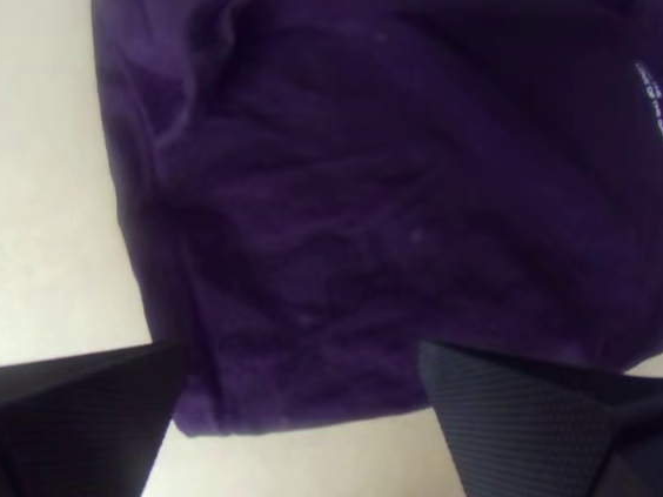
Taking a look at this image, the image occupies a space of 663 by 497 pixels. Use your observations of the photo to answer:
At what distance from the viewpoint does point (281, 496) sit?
0.17 metres

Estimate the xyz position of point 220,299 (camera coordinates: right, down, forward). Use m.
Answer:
(-0.047, 0.022, 0.168)

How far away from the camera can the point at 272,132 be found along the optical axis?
18.9 cm

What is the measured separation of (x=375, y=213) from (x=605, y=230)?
0.526 feet

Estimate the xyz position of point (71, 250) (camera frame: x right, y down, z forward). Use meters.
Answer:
(-0.122, 0.001, 0.163)

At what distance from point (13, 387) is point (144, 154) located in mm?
151

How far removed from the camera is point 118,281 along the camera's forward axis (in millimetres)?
166

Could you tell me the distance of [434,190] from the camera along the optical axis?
0.20m

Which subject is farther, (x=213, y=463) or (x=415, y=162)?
(x=415, y=162)

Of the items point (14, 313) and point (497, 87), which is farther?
point (497, 87)

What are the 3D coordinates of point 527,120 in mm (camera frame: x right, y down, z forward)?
(119, -77, 216)

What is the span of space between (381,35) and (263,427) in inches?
8.22

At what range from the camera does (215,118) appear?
18.4cm

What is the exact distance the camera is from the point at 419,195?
19.7 centimetres

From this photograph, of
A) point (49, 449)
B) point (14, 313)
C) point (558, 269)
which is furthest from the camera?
point (558, 269)

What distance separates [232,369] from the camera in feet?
0.54

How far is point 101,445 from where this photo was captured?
0.199 ft

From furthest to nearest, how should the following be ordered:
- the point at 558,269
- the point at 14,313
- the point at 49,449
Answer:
the point at 558,269 > the point at 14,313 > the point at 49,449

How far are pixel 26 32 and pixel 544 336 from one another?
14.09 inches

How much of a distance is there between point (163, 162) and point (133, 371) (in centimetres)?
12.8

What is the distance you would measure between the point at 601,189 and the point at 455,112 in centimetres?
11.8

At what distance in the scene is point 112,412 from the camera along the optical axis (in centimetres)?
6.5

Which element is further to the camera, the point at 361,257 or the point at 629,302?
the point at 629,302
